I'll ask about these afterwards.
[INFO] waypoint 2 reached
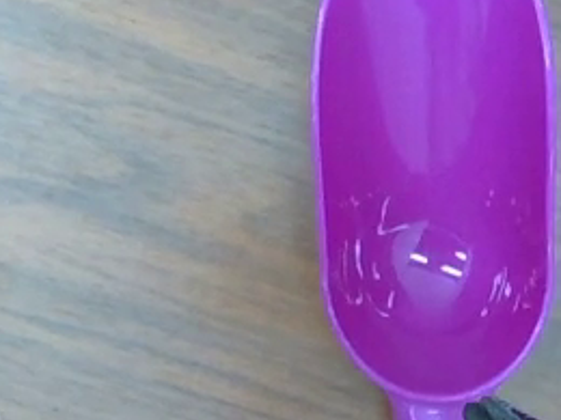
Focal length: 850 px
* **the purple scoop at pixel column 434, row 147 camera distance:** 9.0 inches
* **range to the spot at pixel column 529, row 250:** 8.7 inches
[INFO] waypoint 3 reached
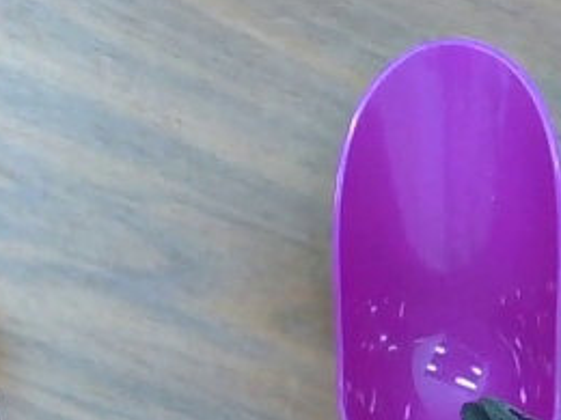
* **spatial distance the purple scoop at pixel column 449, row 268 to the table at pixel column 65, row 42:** 5.6 inches
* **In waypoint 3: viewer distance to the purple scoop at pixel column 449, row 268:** 9.2 inches
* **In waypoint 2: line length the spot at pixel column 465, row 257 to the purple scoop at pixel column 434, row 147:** 1.3 inches
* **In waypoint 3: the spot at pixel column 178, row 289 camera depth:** 10.7 inches
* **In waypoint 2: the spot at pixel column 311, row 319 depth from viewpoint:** 10.3 inches
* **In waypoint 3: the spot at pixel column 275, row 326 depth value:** 10.6 inches
